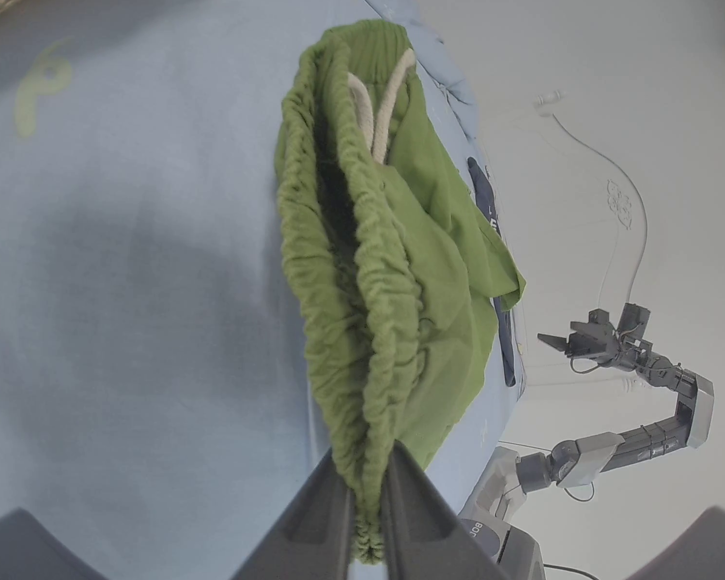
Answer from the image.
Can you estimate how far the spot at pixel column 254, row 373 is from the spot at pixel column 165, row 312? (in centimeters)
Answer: Roughly 3.9 centimeters in a straight line.
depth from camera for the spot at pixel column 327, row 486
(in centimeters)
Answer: It's 5.9 centimeters away.
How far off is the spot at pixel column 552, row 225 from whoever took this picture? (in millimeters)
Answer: Looks like 878 millimeters.
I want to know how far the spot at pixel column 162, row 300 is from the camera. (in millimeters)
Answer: Approximately 68 millimeters.
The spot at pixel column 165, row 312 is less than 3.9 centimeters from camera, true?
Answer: No.
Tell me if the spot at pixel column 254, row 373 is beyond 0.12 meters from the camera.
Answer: No.
